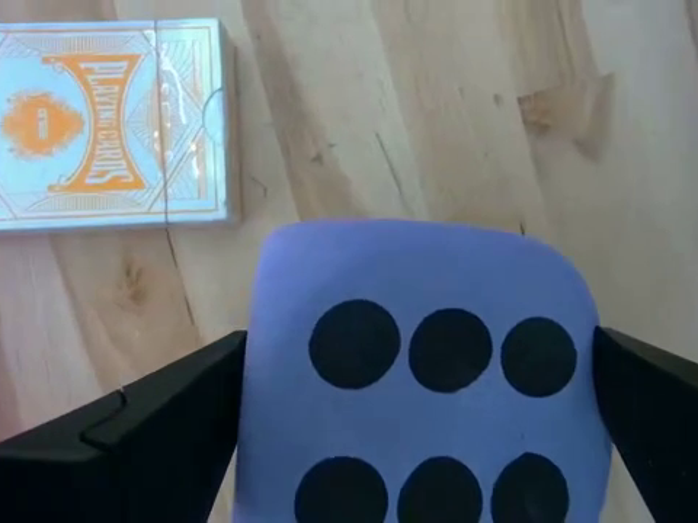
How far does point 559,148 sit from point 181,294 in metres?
0.14

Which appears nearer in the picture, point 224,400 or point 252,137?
point 224,400

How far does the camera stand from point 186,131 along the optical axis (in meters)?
0.15

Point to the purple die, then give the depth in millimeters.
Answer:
(420, 385), 100 millimeters

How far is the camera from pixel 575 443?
0.320 feet

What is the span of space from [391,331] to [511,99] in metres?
0.11

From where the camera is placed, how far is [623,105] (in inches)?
6.39

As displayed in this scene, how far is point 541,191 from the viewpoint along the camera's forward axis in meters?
0.16

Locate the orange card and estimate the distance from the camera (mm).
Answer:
[82,124], 147 mm

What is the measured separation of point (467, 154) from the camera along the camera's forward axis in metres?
0.16

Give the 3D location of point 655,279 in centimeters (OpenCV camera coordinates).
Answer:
(11.2, 0.7, 16.4)

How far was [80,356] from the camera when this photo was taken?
0.555 feet

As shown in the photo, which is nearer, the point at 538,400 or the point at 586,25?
the point at 538,400

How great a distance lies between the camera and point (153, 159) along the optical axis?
147mm

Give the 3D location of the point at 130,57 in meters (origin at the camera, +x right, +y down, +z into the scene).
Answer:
(-0.066, -0.062, 0.147)

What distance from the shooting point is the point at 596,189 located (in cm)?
16.4

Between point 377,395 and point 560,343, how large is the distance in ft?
0.14

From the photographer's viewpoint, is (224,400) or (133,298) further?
(133,298)

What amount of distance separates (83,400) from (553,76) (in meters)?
0.20
